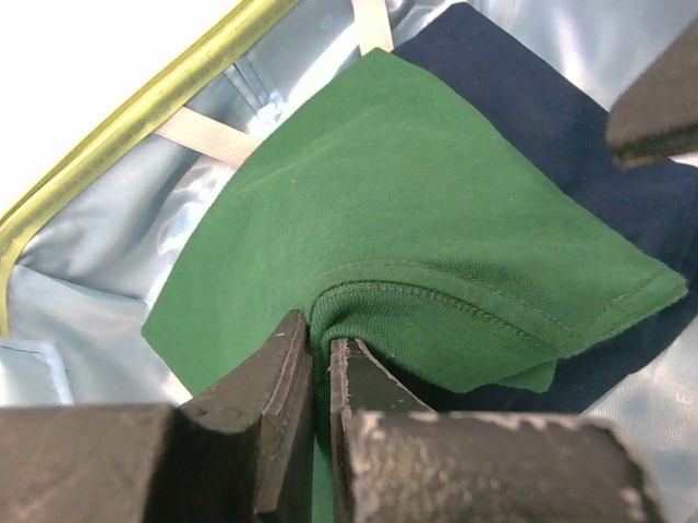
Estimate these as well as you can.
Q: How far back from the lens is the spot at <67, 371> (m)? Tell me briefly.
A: Close to 0.281 m.
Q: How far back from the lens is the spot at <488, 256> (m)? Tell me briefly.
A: Close to 0.151 m.
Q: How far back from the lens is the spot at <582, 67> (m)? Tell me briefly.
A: Close to 0.304 m.
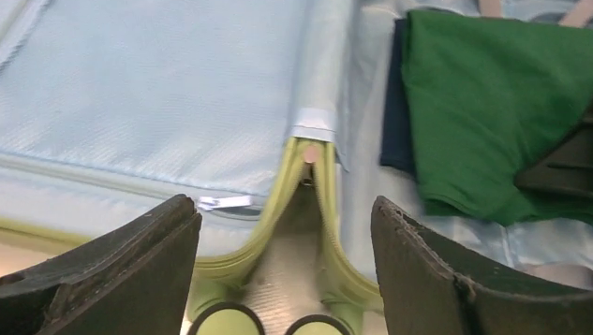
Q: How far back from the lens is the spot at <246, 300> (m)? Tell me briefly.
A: Close to 0.340 m.
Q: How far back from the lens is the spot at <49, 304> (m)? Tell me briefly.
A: Close to 0.062 m.
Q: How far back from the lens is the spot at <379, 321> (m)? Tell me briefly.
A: Close to 0.349 m.
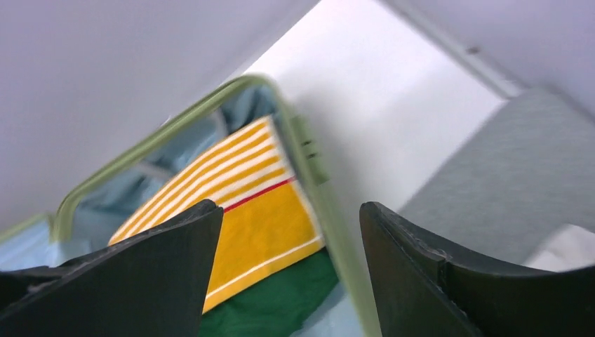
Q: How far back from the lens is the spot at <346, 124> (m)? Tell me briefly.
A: Close to 0.432 m.
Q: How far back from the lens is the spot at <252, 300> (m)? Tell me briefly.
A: Close to 0.353 m.
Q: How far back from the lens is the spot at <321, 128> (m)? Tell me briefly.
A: Close to 0.449 m.
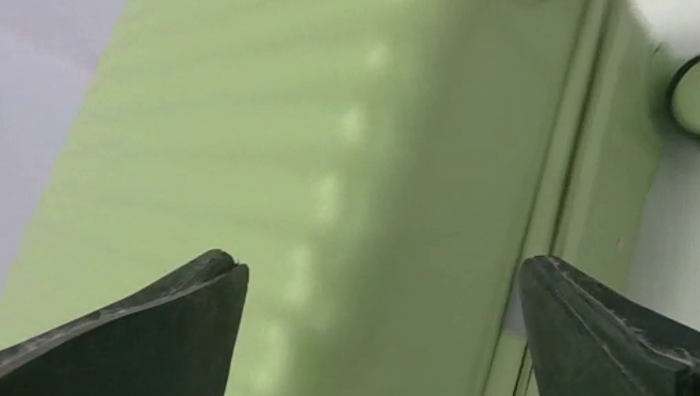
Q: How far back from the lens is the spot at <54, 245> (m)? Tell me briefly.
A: Close to 0.417 m.
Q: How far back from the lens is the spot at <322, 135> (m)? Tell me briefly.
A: Close to 0.233 m.
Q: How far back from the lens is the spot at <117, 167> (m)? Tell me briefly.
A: Close to 0.383 m.
